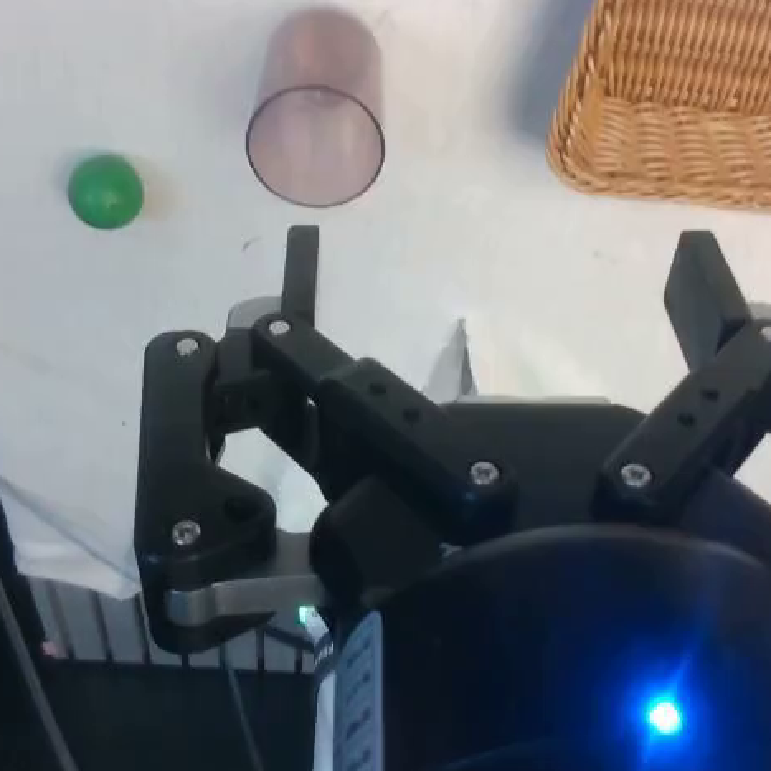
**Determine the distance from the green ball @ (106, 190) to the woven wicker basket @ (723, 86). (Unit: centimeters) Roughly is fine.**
About 35 centimeters, straight-line.

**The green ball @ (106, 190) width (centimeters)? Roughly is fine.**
The green ball @ (106, 190): about 4 centimeters.

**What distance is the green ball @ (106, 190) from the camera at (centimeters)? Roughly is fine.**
It's about 60 centimeters away.

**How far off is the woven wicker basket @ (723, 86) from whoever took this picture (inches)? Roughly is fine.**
About 22 inches from the camera.

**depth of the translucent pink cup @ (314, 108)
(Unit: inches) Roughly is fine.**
It's about 19 inches away.

